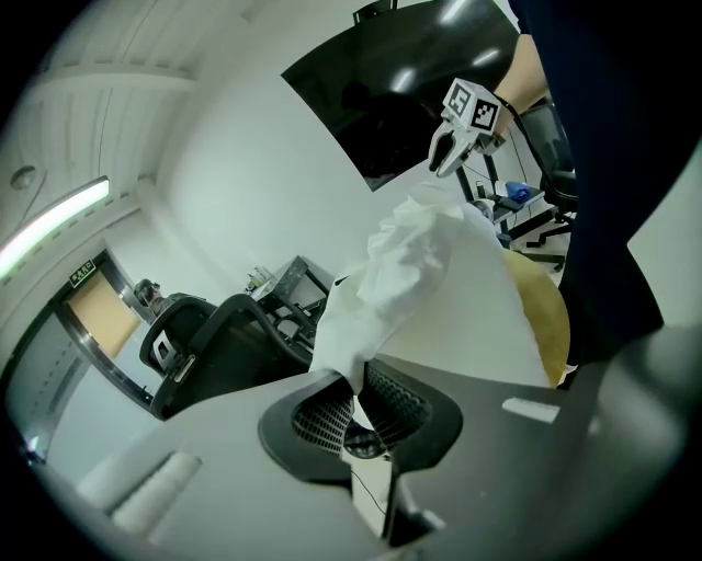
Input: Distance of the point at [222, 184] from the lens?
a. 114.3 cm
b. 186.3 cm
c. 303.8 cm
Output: a. 114.3 cm
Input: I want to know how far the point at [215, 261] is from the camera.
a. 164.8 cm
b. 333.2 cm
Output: a. 164.8 cm
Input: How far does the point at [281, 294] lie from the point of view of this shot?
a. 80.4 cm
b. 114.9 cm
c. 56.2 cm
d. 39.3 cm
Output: b. 114.9 cm
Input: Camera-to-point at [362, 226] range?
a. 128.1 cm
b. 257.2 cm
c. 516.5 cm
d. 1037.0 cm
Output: a. 128.1 cm
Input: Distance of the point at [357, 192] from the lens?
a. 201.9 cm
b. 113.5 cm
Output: b. 113.5 cm
